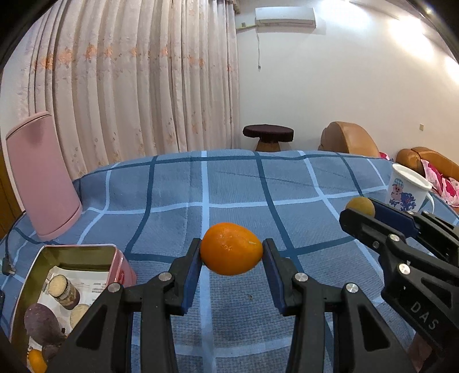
Which direction, right or left, should a viewer glance to move from the yellow-green fruit seen at (361, 203) over to the orange fruit seen at (231, 250) in this picture?
left
Scanning the photo from right to left, which object comes up first: the orange fruit seen at (231, 250) or the yellow-green fruit seen at (361, 203)?
the yellow-green fruit
